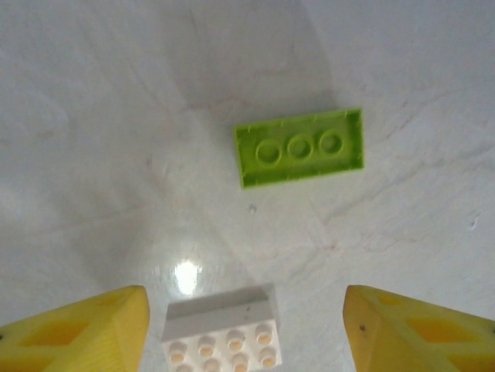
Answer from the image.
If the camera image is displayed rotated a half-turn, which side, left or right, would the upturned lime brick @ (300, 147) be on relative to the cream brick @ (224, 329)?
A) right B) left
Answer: B
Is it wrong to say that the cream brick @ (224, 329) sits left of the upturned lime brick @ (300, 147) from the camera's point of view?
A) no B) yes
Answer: A
